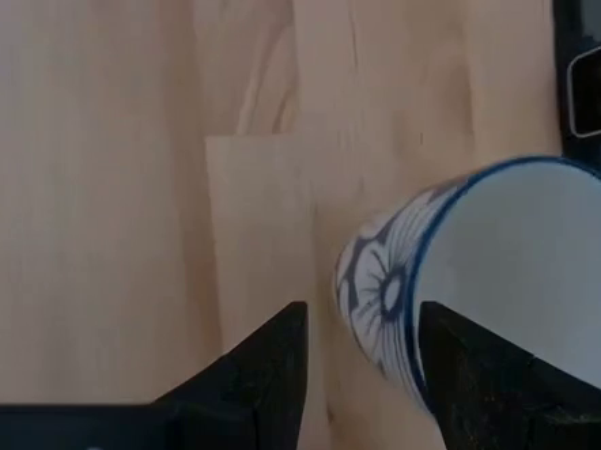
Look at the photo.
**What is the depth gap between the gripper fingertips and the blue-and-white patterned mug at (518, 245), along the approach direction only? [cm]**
Looks like 3.2 cm.

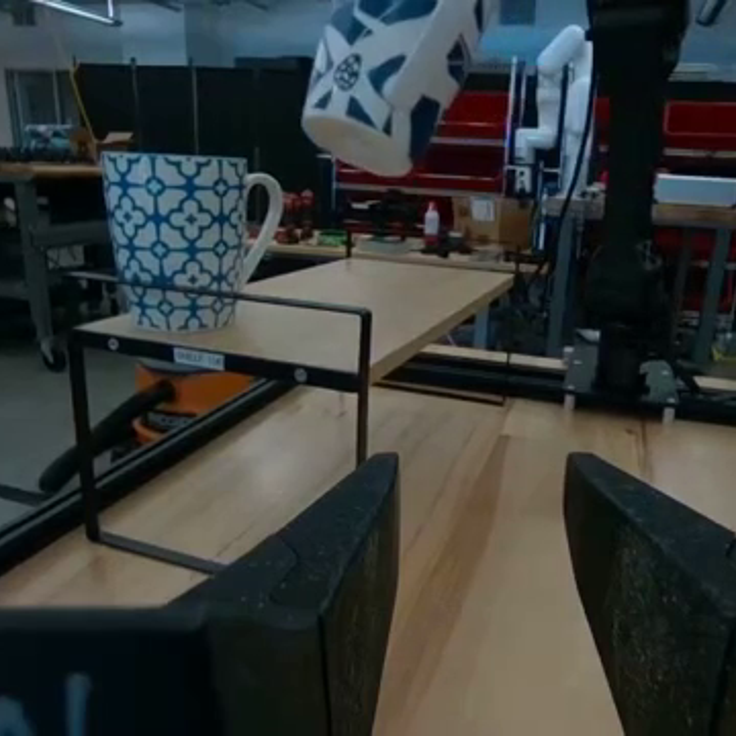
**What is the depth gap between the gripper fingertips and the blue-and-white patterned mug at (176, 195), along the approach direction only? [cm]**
Looks like 29.7 cm.

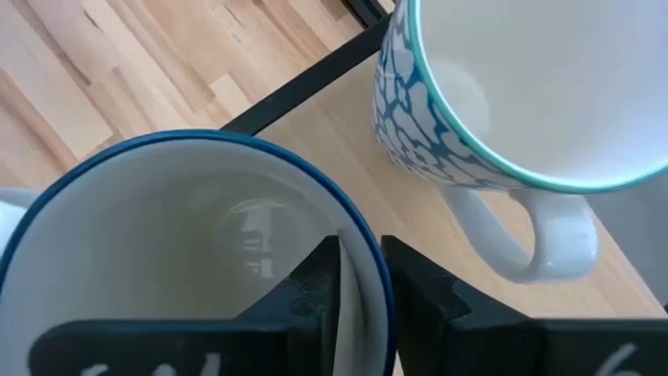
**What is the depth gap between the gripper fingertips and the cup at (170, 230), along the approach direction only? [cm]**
Looks like 0.9 cm.

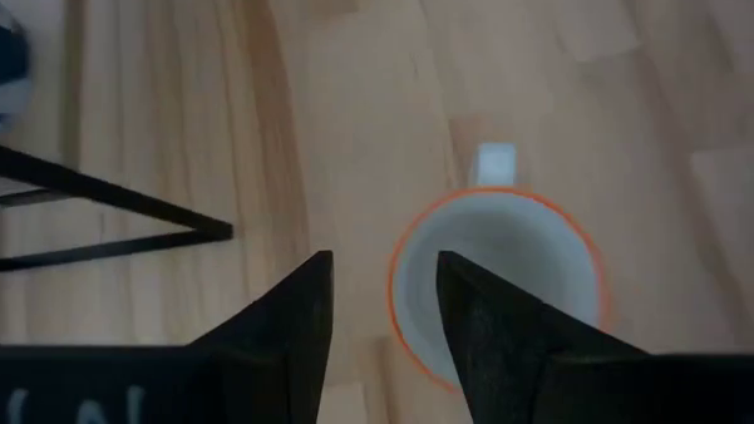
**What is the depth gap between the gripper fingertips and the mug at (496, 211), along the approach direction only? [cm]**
Looks like 6.6 cm.

